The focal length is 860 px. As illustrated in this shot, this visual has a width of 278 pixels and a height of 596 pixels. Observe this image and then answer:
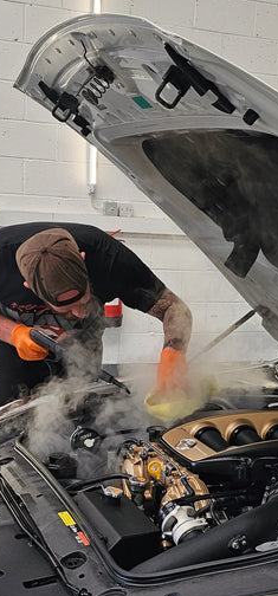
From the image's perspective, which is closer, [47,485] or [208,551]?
[208,551]

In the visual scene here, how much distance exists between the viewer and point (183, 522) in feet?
5.48

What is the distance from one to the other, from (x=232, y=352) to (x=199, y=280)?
3.29 meters

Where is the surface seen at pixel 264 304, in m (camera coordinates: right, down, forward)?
(0.35, 0.02, 2.42)

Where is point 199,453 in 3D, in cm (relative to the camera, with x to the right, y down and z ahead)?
(14, 35, 191)

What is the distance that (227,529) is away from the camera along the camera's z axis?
5.16 feet

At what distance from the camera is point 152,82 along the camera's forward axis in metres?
1.90

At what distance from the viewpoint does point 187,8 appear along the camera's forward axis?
5667 millimetres

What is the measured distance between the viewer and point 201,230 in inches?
95.4

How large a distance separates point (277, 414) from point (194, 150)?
68 centimetres

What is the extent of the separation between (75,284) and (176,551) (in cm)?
168

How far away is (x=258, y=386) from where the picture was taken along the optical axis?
237cm

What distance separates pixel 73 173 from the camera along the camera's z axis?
18.2 feet

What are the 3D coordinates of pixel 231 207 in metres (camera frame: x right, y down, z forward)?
(0.24, -0.23, 2.22)

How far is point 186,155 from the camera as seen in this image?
2.18 m

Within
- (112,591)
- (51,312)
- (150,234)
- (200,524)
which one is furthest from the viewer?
(150,234)

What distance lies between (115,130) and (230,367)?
31.6 inches

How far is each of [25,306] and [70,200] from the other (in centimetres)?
222

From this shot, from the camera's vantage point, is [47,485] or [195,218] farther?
[195,218]

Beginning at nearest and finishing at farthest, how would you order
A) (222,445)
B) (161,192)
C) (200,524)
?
(200,524) → (222,445) → (161,192)

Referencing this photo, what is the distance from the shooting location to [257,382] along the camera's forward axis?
242 cm

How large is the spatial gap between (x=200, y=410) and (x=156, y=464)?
37 centimetres
